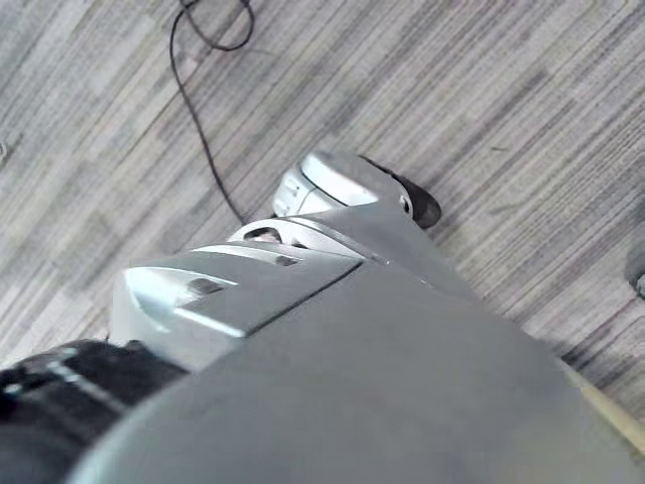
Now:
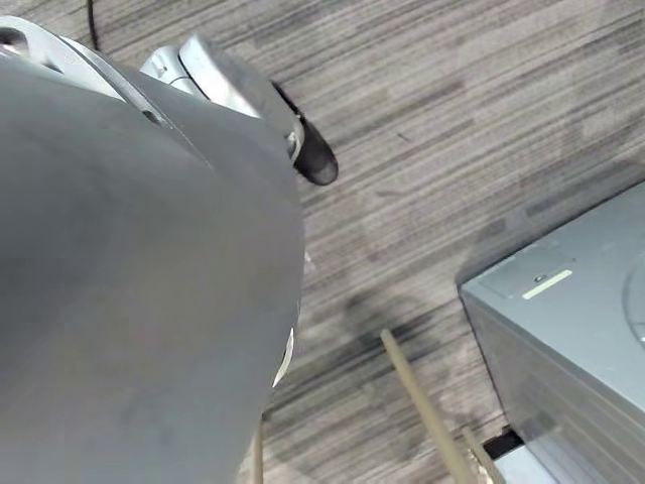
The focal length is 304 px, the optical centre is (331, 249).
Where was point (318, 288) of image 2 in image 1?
hidden
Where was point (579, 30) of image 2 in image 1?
out of view
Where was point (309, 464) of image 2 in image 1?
out of view
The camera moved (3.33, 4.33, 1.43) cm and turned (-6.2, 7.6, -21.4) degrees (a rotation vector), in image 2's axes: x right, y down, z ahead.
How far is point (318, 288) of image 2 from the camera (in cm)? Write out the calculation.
Match in image 1: hidden, so can't triangulate
Depth ≈ 68.1 cm
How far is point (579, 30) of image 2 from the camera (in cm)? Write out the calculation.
Match in image 1: out of view, so can't triangulate
Depth ≈ 56.7 cm
